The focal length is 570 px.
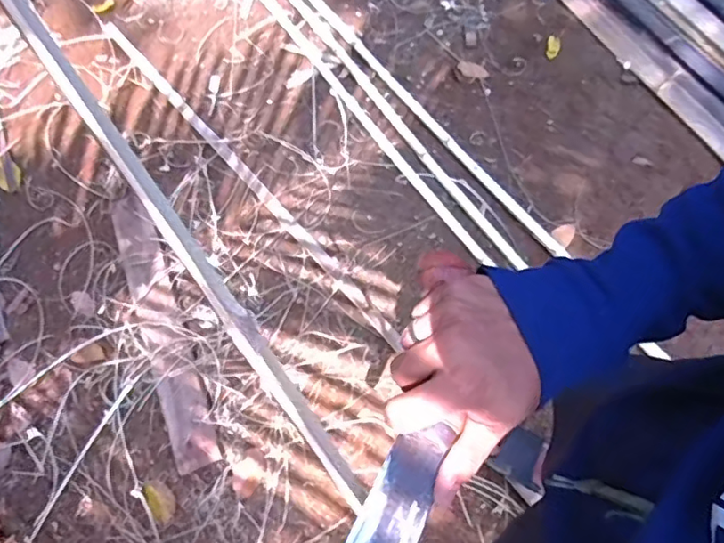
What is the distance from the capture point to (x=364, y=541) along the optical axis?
31.2 centimetres

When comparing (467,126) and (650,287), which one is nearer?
(650,287)

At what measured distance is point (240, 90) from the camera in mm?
1820

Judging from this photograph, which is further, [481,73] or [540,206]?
[481,73]

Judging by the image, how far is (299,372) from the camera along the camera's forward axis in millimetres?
1424

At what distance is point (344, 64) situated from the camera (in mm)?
1835

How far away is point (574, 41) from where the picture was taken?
1914 millimetres

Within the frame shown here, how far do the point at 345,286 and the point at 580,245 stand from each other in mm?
640

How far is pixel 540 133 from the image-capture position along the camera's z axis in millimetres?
1706

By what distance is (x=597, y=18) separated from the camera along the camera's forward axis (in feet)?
6.33

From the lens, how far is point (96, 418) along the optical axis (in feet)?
4.71

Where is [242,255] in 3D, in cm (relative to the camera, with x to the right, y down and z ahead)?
(-31.9, -4.2, 155.1)

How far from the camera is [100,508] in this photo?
4.438 feet

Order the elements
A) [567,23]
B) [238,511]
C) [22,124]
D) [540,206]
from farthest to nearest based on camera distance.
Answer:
[567,23], [22,124], [540,206], [238,511]

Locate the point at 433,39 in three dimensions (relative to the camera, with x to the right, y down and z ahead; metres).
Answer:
(0.240, -0.778, 1.908)

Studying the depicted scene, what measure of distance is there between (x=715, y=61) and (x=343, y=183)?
4.147ft

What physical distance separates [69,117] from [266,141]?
0.60m

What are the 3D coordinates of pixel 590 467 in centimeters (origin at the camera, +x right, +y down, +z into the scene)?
(17.9, 15.3, 43.9)

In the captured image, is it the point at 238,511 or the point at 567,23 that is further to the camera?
the point at 567,23

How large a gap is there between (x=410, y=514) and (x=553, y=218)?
1388 millimetres

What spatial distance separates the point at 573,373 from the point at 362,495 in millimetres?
153

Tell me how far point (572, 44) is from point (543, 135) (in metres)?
0.45

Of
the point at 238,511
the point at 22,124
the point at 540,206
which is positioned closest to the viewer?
the point at 238,511
